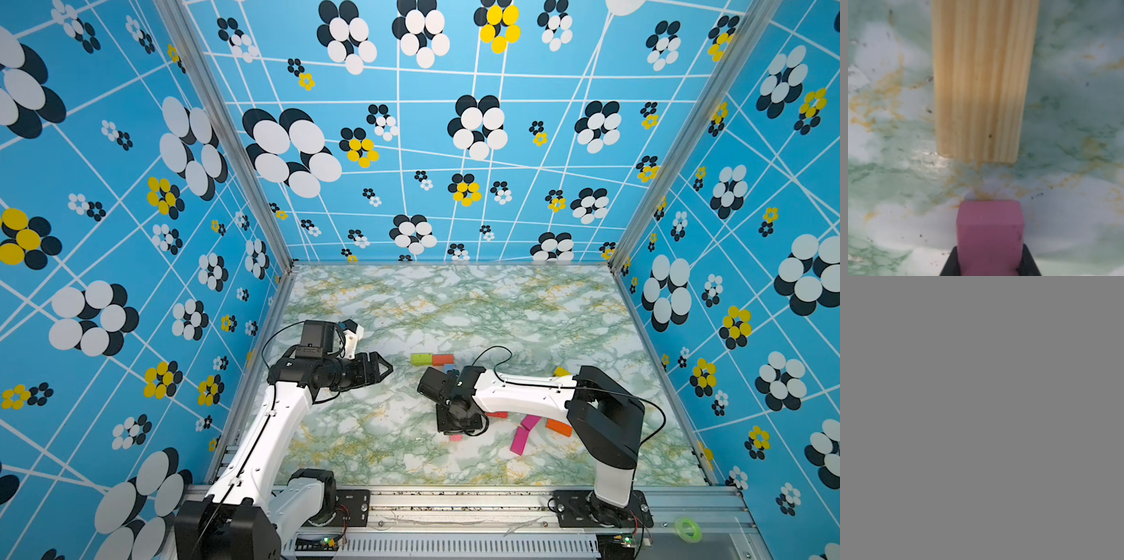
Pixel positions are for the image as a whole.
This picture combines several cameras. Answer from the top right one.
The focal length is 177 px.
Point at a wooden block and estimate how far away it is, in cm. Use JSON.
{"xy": [981, 82], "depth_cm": 5.5}
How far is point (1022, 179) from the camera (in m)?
0.082
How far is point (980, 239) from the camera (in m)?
0.072
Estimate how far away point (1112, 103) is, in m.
0.068
